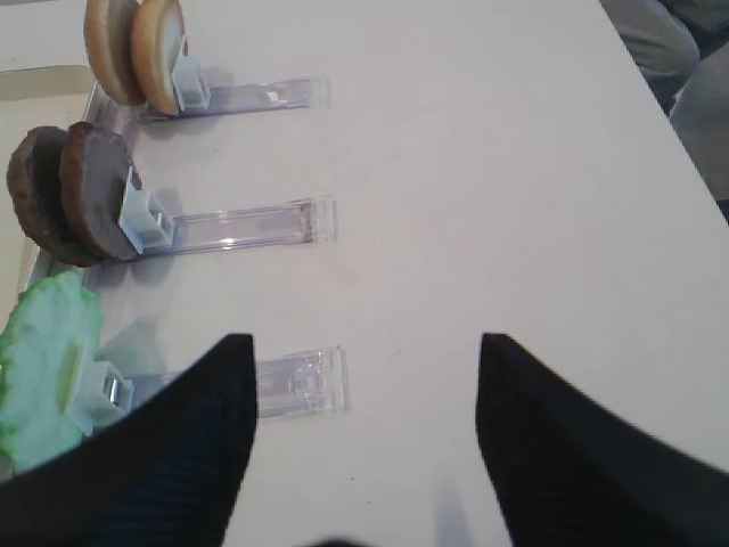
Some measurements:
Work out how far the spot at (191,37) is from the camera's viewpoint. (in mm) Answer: 559 mm from the camera.
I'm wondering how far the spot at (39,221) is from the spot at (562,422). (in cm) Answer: 33.6 cm
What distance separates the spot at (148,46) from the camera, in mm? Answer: That's 415 mm.
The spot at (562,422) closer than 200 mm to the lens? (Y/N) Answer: Y
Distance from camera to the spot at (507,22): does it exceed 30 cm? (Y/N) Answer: Y
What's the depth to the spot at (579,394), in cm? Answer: Around 9.2 cm.
